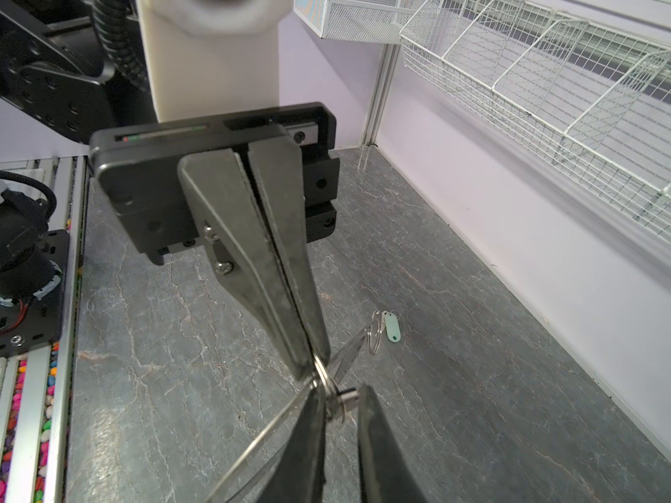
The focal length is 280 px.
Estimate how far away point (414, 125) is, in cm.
75.2
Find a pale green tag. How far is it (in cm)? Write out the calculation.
Position in the image: (391, 327)
Endpoints: (389, 312), (395, 342)
Span in the image = √((395 − 389)² + (342 − 312)²) = 31 px
Physical span ≈ 4.9 cm
Distance = focal length × physical span ÷ span in the image = 280 × 4.9 ÷ 31 = 44.3 cm
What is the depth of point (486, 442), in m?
0.383
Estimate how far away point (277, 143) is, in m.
0.113
